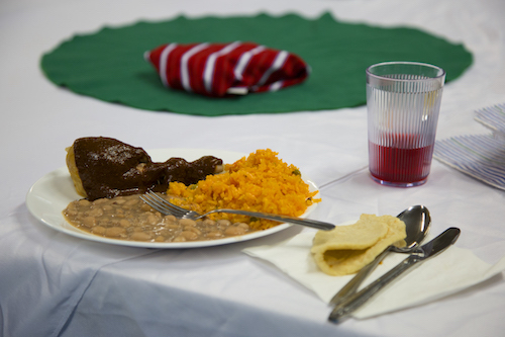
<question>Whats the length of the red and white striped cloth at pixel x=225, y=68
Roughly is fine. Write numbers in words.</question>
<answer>twenty-three centimetres</answer>
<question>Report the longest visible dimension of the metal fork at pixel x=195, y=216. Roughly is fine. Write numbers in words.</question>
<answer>seventeen centimetres</answer>
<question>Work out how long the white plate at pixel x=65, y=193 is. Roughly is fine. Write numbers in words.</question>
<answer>twenty-six centimetres</answer>
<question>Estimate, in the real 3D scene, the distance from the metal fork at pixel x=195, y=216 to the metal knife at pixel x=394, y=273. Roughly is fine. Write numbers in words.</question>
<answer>eighteen centimetres</answer>
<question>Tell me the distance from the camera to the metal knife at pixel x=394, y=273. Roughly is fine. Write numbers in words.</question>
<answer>fifty-seven centimetres</answer>
